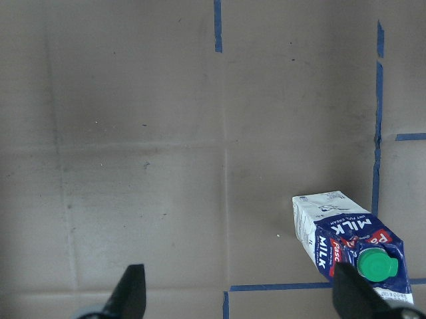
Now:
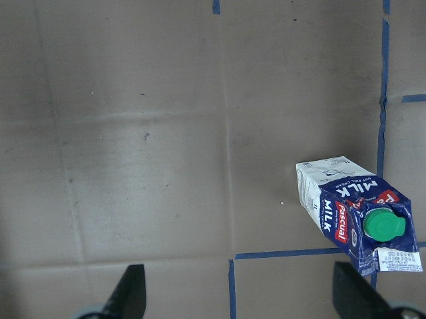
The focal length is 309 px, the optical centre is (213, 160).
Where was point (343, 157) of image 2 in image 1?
[339, 192]
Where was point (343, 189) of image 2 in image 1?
[338, 226]
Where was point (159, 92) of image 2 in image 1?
[161, 123]
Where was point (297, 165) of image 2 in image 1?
[294, 198]
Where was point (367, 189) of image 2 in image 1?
[361, 227]
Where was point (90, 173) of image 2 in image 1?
[88, 200]
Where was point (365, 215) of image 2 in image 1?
[359, 255]
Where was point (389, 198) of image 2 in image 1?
[382, 238]
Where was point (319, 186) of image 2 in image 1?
[315, 222]
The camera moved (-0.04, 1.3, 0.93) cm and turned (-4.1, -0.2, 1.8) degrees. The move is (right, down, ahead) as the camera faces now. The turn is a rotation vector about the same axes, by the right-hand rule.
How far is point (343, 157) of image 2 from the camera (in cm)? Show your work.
In image 1: (339, 192)
Lens distortion: small
Without the rotation = (339, 192) rotated by (4.1, 0.2, -1.8) degrees = (340, 166)
Parallax in y = 166 - 157 = 9 px, too small to triangulate
Depth by eye: about 46.1 cm
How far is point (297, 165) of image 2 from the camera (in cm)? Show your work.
In image 1: (294, 198)
Lens distortion: small
Without the rotation = (294, 198) rotated by (4.1, 0.2, -1.8) degrees = (295, 173)
Parallax in y = 173 - 165 = 8 px, too small to triangulate
Depth by eye: about 46.6 cm
